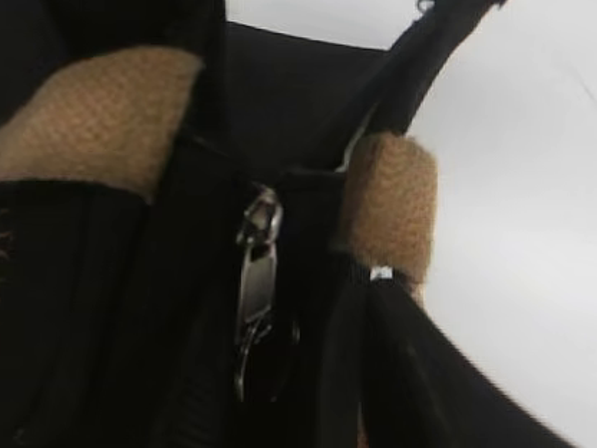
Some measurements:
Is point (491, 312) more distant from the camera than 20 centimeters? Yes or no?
Yes.

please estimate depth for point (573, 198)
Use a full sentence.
As far as I can tell, point (573, 198) is 36.8 centimeters from the camera.

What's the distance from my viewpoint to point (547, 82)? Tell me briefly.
The scene depth at point (547, 82) is 37.1 centimeters.

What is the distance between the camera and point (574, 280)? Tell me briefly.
Point (574, 280) appears at a camera distance of 36.5 centimeters.

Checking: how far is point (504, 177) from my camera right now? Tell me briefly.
The z-distance from the camera to point (504, 177) is 36.3 centimeters.

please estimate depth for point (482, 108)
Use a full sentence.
The distance from the camera to point (482, 108) comes out to 36.4 centimeters.

